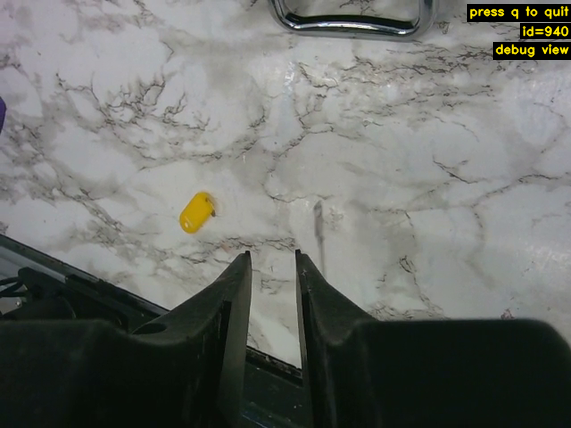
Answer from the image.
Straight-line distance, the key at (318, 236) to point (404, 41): 0.144 m.
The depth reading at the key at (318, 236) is 0.271 m.
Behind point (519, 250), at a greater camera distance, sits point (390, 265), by 0.038 m.
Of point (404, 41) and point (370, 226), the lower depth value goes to point (404, 41).
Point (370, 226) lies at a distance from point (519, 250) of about 0.093 m.
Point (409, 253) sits 0.244 m from the camera.
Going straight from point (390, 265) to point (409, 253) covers 0.017 m.
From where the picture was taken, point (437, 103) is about 0.215 m away.
